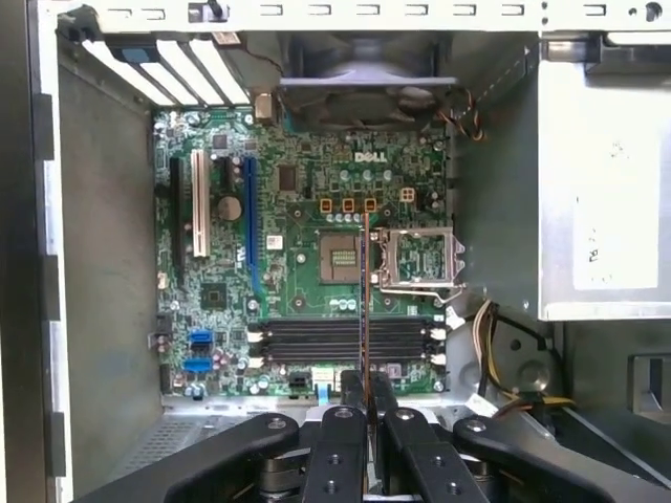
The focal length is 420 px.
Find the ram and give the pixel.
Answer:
(364, 304)

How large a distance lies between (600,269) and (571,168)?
0.176 ft

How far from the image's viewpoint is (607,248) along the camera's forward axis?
20.8cm

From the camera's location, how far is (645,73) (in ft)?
0.663

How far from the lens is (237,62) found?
0.258 meters

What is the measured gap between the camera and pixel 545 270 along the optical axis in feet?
0.684

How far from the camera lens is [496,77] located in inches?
9.71

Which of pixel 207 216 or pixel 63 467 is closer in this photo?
pixel 63 467

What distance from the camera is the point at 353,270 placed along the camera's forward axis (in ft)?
1.153

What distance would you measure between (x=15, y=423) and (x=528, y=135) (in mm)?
293

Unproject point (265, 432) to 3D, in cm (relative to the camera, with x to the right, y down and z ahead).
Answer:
(-1.8, 4.4, 10.2)

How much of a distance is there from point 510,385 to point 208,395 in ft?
0.873

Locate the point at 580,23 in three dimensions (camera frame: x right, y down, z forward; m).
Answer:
(0.112, -0.107, 0.188)

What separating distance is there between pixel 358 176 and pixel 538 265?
0.178 meters

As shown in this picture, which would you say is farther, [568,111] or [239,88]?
[239,88]

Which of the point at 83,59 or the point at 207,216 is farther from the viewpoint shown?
the point at 207,216

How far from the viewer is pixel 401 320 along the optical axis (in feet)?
1.143

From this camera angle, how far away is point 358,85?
207 millimetres
